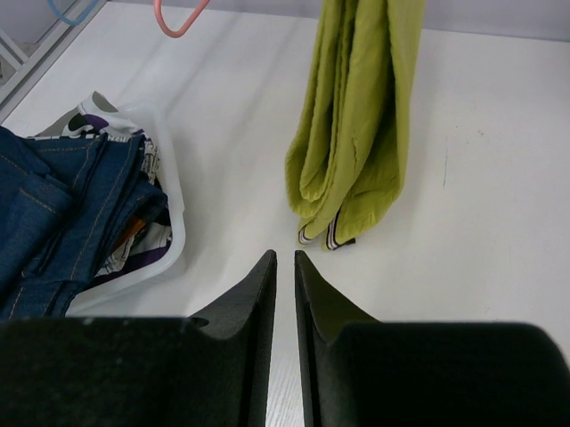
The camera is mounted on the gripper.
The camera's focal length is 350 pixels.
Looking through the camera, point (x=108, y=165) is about 35 centimetres away.
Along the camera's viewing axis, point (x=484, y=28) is 62 centimetres out.
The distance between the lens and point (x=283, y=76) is 62 centimetres.
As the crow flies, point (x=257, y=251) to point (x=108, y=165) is 20 centimetres.
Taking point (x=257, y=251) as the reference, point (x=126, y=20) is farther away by 32 centimetres.
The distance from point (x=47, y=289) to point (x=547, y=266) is 51 centimetres.
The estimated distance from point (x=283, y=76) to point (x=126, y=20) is 44 centimetres.
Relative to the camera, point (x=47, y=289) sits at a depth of 28 centimetres.
